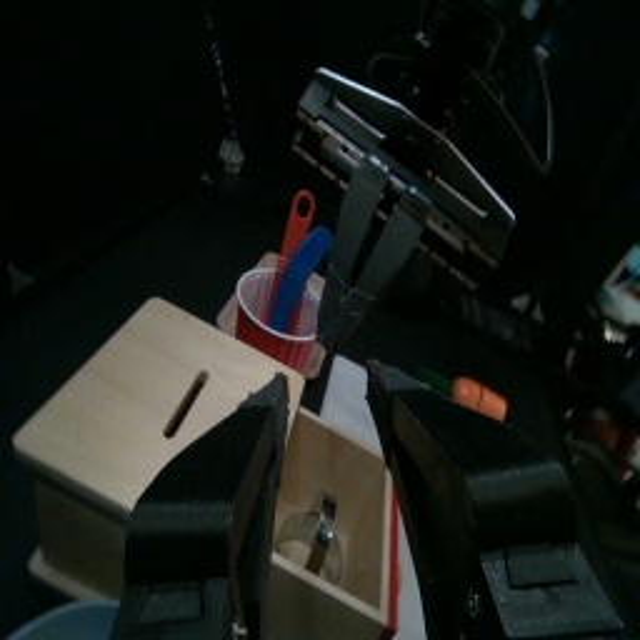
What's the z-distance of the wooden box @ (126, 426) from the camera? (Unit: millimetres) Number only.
237
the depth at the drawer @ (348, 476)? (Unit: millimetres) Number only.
309
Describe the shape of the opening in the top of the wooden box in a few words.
a long, narrow slot
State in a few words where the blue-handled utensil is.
in the red cup
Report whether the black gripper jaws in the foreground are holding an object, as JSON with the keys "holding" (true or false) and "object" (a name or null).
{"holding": false, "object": null}
